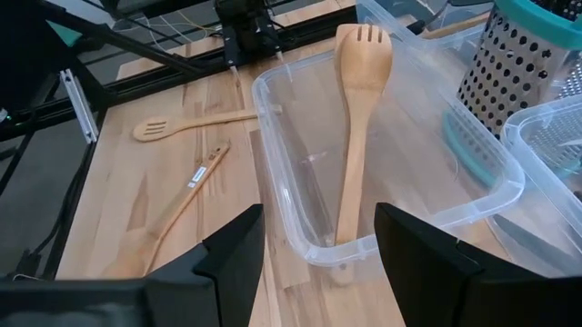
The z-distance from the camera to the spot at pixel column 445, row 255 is 0.066m.
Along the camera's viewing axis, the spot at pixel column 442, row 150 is 0.424m out.
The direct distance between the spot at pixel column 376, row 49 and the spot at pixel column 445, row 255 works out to 0.325m.
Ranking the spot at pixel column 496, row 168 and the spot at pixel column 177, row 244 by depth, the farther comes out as the spot at pixel column 177, row 244.
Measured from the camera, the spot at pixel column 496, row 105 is 0.312m away.
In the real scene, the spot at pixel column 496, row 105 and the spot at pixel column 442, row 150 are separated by 0.120m, point to point.
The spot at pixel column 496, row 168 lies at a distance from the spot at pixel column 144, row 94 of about 0.693m.
